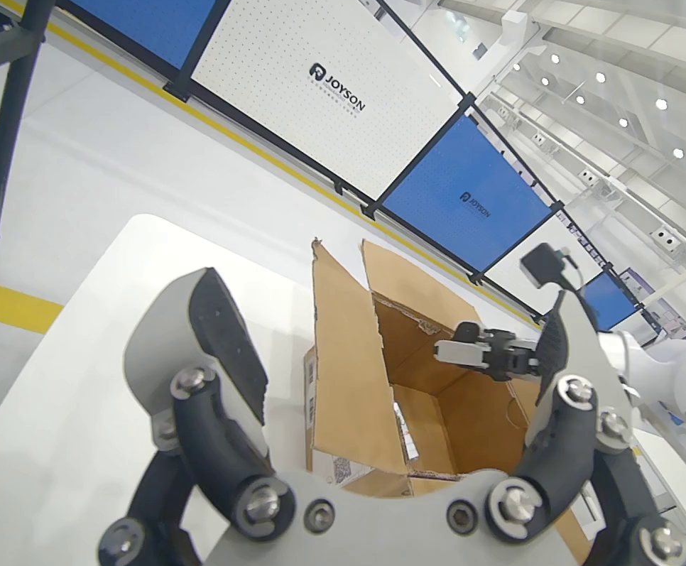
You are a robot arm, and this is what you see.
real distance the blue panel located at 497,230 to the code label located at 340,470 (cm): 304
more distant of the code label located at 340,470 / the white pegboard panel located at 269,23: white pegboard panel
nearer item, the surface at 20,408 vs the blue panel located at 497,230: surface at 20,408
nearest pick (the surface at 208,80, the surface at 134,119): surface at 134,119
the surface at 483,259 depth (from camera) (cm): 321
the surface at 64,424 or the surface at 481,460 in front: surface at 64,424
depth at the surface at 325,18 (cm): 189
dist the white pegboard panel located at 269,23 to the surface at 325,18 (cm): 32
